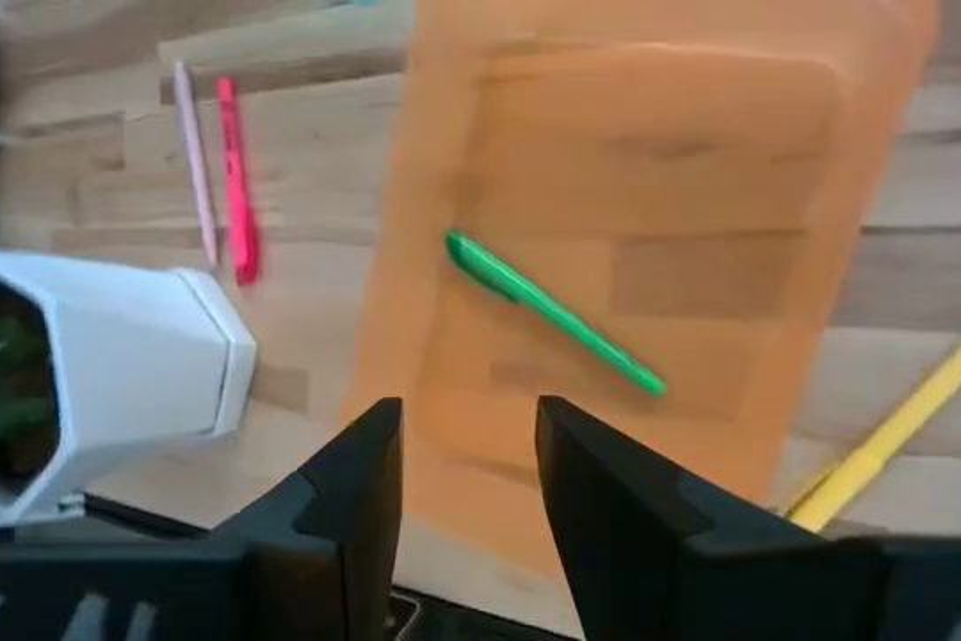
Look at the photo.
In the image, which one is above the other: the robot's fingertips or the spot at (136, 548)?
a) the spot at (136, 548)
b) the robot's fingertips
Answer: b) the robot's fingertips
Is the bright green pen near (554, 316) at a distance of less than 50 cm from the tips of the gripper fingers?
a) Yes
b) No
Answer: a) Yes
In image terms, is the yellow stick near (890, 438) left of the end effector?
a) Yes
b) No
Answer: b) No
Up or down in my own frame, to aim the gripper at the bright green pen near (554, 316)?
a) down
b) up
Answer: a) down
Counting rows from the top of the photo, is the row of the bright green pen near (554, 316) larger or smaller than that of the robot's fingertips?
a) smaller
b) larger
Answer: a) smaller
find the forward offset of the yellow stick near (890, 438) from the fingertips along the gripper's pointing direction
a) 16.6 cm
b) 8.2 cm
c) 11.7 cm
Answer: c) 11.7 cm
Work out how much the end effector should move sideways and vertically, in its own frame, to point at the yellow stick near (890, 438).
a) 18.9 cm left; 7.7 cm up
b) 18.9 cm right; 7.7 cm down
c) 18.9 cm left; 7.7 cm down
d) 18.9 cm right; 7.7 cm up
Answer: b) 18.9 cm right; 7.7 cm down
